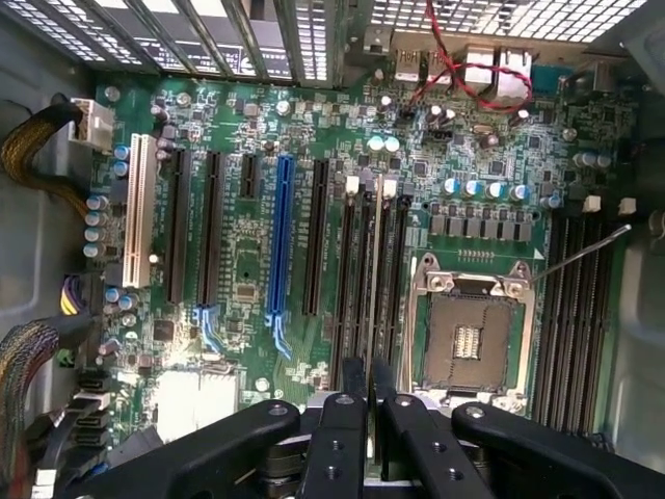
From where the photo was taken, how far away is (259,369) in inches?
9.56

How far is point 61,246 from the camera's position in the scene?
225mm

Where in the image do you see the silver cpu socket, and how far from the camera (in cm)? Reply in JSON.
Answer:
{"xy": [472, 337], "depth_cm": 24.4}

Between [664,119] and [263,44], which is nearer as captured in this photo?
[263,44]

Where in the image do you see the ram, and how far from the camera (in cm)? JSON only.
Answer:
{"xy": [375, 261], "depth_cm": 23.5}

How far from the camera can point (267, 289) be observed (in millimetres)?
241

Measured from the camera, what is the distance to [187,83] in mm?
235

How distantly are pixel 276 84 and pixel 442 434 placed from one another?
0.210 metres

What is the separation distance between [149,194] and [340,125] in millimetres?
116

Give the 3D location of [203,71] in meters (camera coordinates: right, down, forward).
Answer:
(-0.072, -0.103, 0.228)

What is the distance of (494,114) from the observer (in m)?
0.239

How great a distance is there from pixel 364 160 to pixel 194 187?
0.100 metres

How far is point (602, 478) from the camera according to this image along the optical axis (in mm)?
74

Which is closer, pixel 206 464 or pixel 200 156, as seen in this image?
pixel 206 464

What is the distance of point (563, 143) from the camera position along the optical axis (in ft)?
0.790

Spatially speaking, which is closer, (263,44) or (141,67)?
(263,44)

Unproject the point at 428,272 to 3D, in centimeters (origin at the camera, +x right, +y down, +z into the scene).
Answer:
(5.6, 1.1, 23.7)

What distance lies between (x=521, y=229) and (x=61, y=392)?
28.3 centimetres

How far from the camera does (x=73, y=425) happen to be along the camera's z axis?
21.7cm
